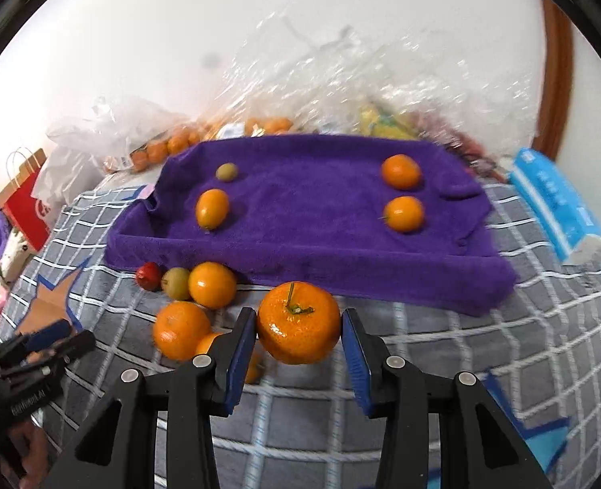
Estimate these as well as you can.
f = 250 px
pixel (123, 221) depth: 20.0 centimetres
pixel (501, 208) to pixel (130, 297) straight line: 40.5 centimetres
depth difference (pixel (126, 256) farther than pixel (486, 358)): 7.3 centimetres
closest between pixel (130, 297) and pixel (409, 179): pixel (130, 297)
closest between pixel (278, 260) and pixel (501, 208): pixel (278, 260)
